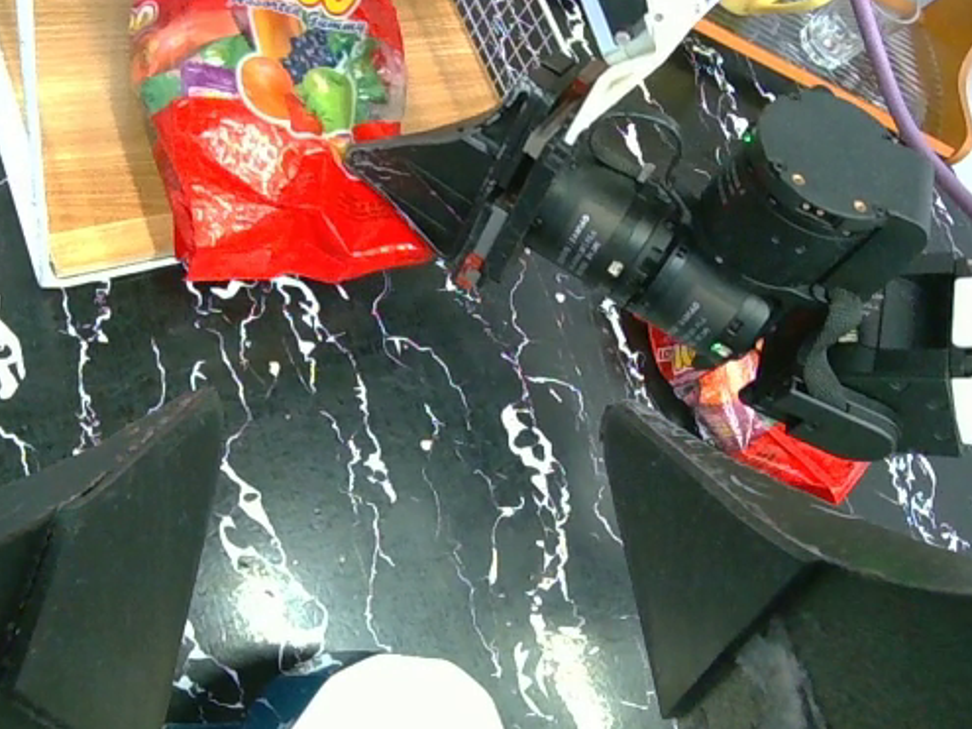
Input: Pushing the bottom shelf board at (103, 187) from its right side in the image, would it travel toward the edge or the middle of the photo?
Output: The edge
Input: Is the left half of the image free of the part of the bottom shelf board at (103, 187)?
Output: No
